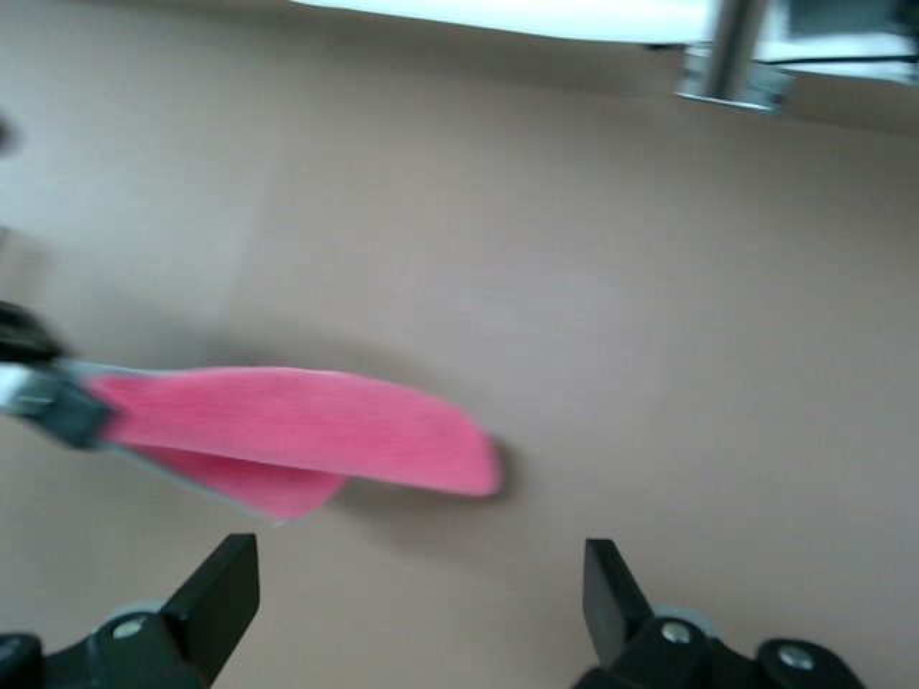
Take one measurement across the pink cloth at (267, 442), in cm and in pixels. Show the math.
Real span ~ 28.0 cm
Edge pixels: (112, 442), (490, 442)
Span in the image = 490 - 112 = 378 px
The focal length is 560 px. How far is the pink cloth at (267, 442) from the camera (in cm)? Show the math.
Depth = focal length * real span / span in the image = 560 * 28.0 / 378 = 41.5 cm
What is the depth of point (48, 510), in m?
0.641
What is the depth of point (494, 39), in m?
0.578
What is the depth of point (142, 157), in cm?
69.2
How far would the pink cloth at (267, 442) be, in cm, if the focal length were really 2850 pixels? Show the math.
Depth = focal length * real span / span in the image = 2850 * 28.0 / 378 = 211.1 cm
